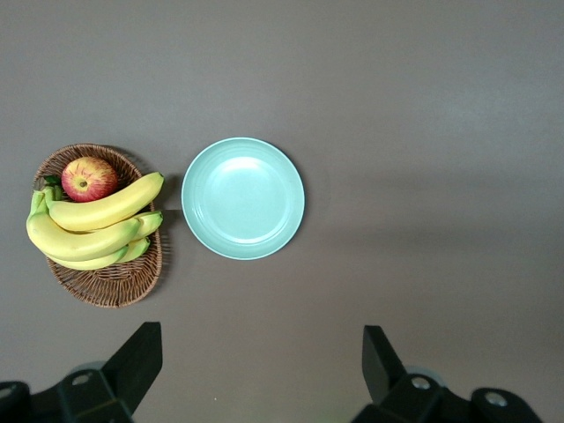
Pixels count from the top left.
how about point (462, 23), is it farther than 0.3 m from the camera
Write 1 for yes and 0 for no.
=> 1
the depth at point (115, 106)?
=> It's 0.549 m away.
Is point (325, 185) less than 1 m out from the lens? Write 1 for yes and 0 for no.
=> 1
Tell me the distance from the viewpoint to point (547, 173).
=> Point (547, 173) sits about 0.538 m away.
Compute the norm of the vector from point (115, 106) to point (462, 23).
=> Just about 0.550 m.
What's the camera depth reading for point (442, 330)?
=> 0.599 m.
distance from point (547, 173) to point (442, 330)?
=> Looks like 0.309 m.
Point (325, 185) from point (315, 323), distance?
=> The distance is about 0.248 m.
